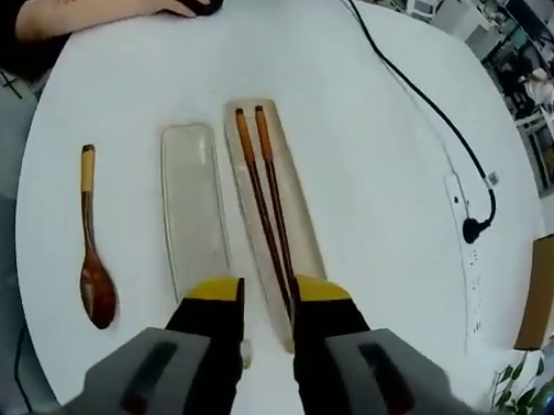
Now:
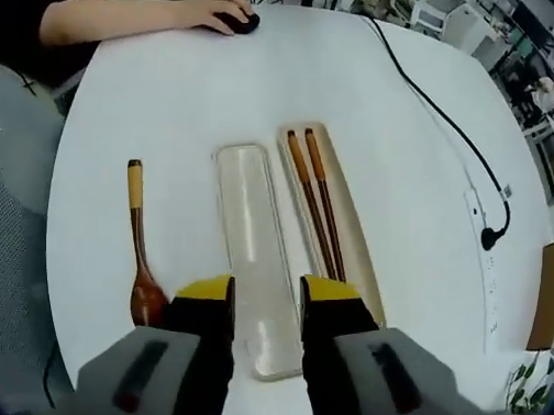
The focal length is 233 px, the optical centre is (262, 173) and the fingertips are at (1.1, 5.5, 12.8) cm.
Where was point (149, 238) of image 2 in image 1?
[96, 220]
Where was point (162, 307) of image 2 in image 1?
[105, 288]
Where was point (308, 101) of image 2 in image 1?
[264, 77]
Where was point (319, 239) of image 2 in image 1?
[262, 221]
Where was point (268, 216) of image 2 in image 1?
[210, 197]
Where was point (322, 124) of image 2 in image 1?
[273, 101]
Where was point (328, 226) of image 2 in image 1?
[273, 208]
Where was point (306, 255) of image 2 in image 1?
[247, 237]
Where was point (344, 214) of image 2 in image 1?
[293, 197]
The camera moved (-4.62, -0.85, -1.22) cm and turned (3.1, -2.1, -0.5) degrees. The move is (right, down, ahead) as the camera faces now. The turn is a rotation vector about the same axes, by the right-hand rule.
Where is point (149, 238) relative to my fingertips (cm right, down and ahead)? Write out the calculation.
Same point in image 1: (96, 220)
Lens distortion: too large to triangulate
Depth by eye ≈ 19.7 cm
Right of the camera ≈ -10.8 cm
Down from the camera ≈ 6.2 cm
From the fingertips = (right, down, depth) − fingertips = (-10.8, 6.2, 19.7) − (1.1, 5.5, 12.8) = (-11.9, 0.7, 6.9) cm
Between the fingers? no
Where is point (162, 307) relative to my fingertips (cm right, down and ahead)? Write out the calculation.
Same point in image 1: (105, 288)
Lens distortion: too large to triangulate
Depth by eye ≈ 16.5 cm
Right of the camera ≈ -8.8 cm
Down from the camera ≈ 11.7 cm
From the fingertips = (right, down, depth) − fingertips = (-8.8, 11.7, 16.5) − (1.1, 5.5, 12.8) = (-9.9, 6.2, 3.7) cm
Between the fingers? no
